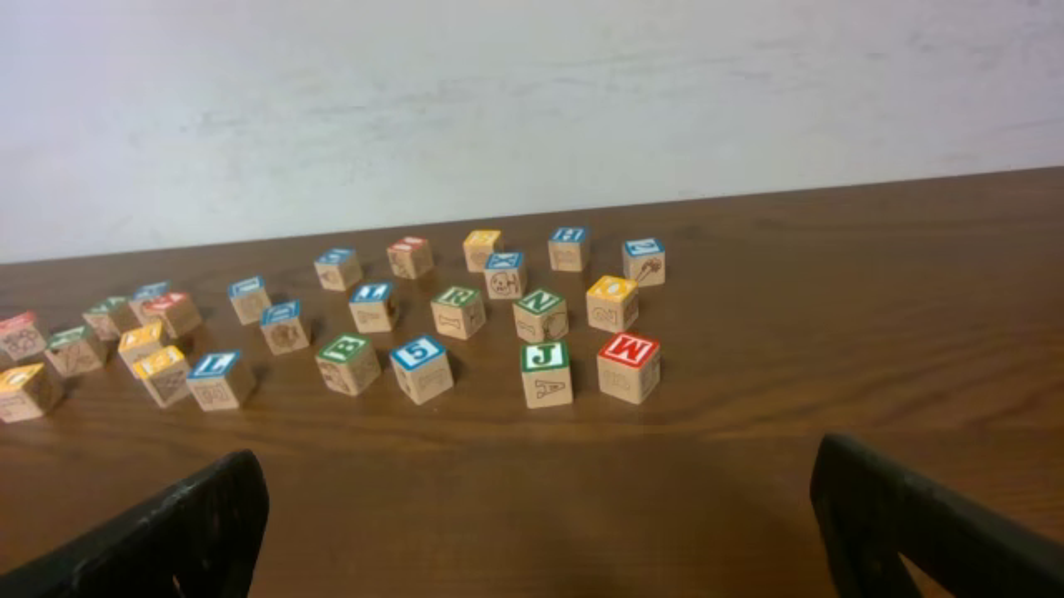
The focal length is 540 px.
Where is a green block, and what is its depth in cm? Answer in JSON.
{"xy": [544, 356], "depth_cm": 34.1}
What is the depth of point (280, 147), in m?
0.596
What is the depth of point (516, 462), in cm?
31.1
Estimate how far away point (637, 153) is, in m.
0.573
